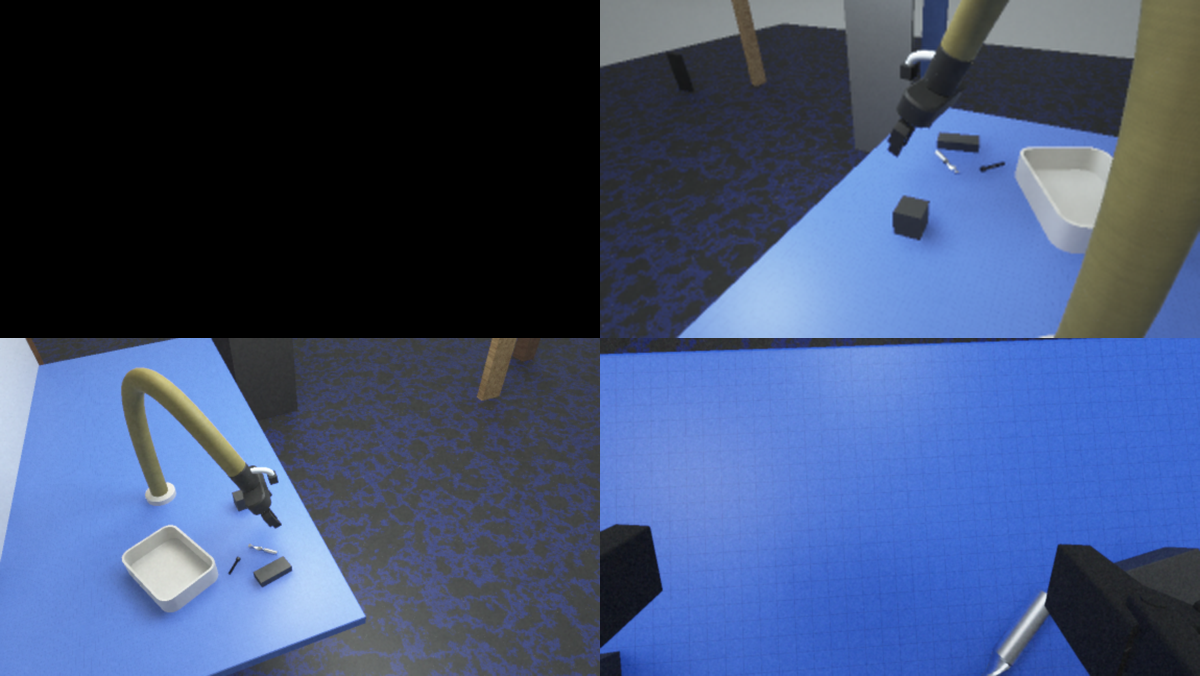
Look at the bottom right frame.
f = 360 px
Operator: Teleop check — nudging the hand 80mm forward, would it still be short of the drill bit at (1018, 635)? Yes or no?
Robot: No.
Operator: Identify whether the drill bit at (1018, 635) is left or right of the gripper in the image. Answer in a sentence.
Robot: From the hand's current position, the drill bit at (1018, 635) is to the right.
